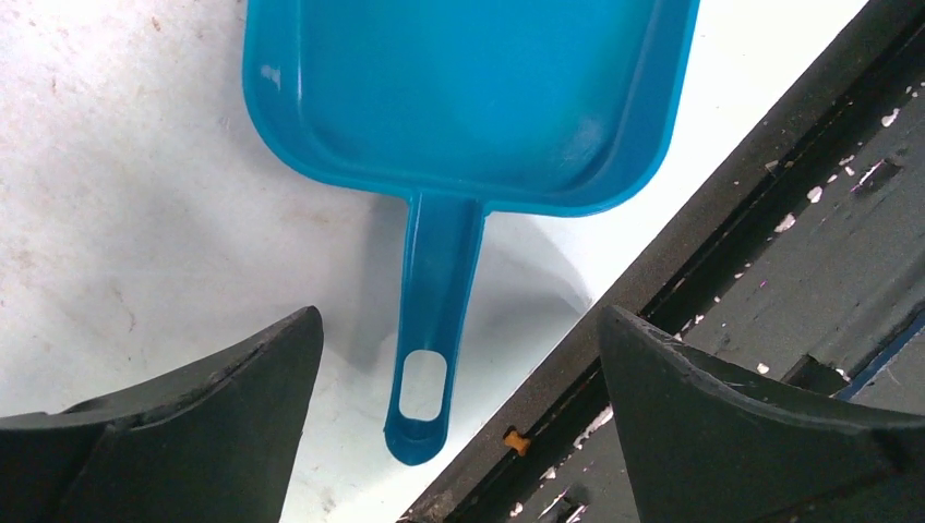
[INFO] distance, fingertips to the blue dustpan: 7 cm
